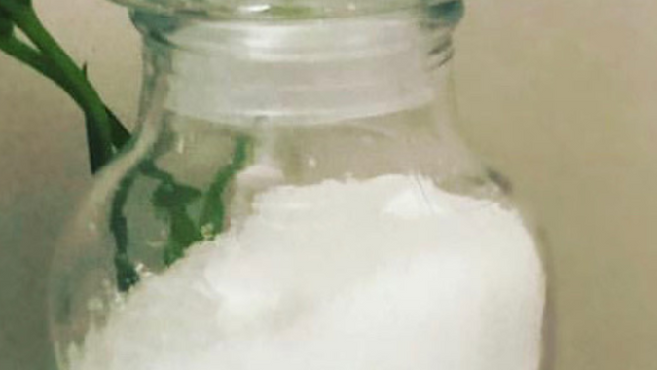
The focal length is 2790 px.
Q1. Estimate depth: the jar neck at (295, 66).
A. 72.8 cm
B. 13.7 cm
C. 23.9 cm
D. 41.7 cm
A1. D

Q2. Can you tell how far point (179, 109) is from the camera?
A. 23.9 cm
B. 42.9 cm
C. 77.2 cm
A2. B

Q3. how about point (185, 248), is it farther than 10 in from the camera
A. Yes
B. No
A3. A

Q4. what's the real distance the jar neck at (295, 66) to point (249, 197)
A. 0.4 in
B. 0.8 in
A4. B

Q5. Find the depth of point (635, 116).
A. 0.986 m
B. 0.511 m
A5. B

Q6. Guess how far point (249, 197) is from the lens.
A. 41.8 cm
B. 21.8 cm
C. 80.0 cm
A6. A

